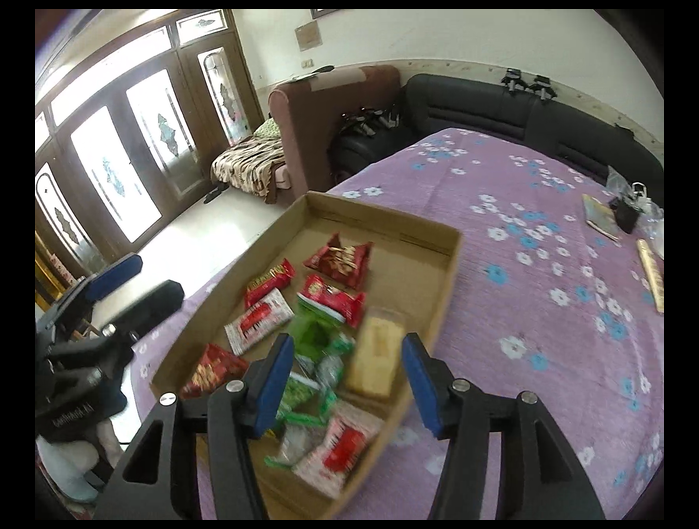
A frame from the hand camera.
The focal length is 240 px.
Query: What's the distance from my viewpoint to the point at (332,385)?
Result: Approximately 0.169 metres.
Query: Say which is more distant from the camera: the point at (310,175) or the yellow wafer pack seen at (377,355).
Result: The point at (310,175) is further away.
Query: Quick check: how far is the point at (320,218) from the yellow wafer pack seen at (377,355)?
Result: ~0.201 metres
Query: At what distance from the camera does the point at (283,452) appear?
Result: Around 0.133 metres.
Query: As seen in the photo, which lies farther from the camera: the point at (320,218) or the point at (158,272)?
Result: The point at (158,272) is further away.
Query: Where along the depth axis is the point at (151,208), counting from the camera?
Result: Its depth is about 2.027 metres.
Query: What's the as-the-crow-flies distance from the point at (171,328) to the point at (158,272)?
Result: ~2.069 metres
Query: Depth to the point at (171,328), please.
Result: Somewhere near 0.245 metres.
